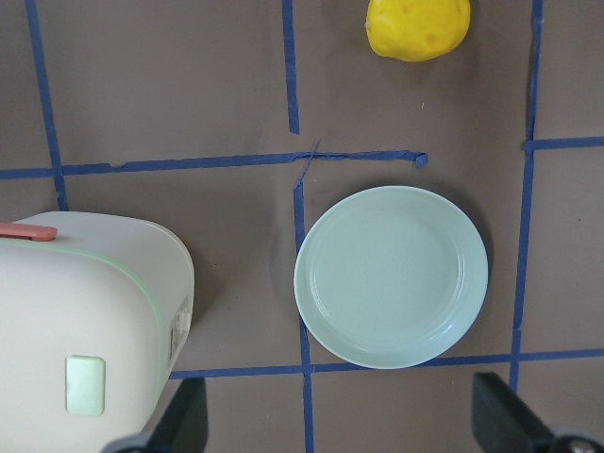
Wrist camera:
With the least rotation, the arm should get the pale green button seen at [85, 372] off the edge of the image. Should the camera yaw right or left?
=> right
If the items were numbered upward starting from the bottom of the picture, which of the orange handle seen at [9, 230] or the pale green button seen at [85, 372] gets the smaller number?
=> the pale green button
Suppose the lens faces south horizontally: is the pale green button seen at [85, 372] more to the west or east of the image centre?
=> east
